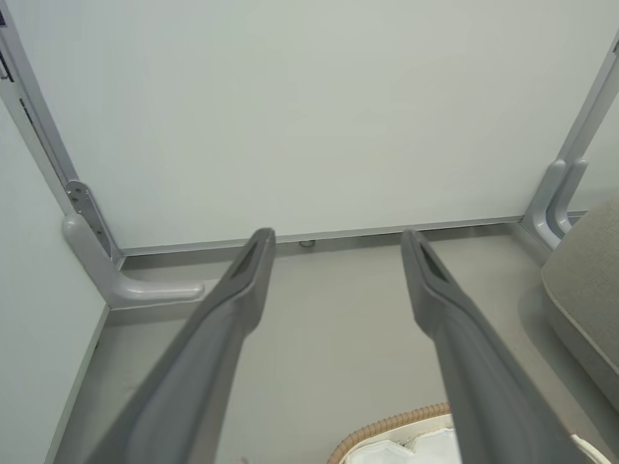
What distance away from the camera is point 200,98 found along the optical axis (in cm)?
47.9

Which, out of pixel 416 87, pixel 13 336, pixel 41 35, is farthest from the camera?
pixel 416 87

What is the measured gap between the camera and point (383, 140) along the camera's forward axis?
570mm

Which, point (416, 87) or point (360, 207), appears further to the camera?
point (360, 207)

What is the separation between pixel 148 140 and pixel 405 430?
54.3 centimetres

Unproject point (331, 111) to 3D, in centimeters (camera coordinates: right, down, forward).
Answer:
(3.8, -20.3, 52.3)

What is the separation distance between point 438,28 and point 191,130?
0.419 meters

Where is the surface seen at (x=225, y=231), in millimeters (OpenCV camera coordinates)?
(-167, -3, 649)

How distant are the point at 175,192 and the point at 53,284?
0.762 feet

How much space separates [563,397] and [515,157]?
0.464m

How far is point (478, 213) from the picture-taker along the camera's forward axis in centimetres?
73.0

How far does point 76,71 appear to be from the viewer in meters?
0.430

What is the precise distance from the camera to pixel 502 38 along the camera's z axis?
18.99 inches

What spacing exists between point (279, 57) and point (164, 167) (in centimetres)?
26.3

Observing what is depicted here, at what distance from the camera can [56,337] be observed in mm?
405

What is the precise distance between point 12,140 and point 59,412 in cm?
32.9

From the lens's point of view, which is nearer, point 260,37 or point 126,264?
point 260,37

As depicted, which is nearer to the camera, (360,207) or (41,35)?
(41,35)

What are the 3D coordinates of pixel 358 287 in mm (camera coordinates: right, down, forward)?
(106, 119, 680)

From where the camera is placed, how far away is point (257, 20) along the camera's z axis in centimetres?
42.3

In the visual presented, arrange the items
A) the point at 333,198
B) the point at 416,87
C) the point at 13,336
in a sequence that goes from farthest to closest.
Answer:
the point at 333,198 > the point at 416,87 > the point at 13,336

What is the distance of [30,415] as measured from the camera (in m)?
0.350

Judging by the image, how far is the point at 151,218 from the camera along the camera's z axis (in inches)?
23.73
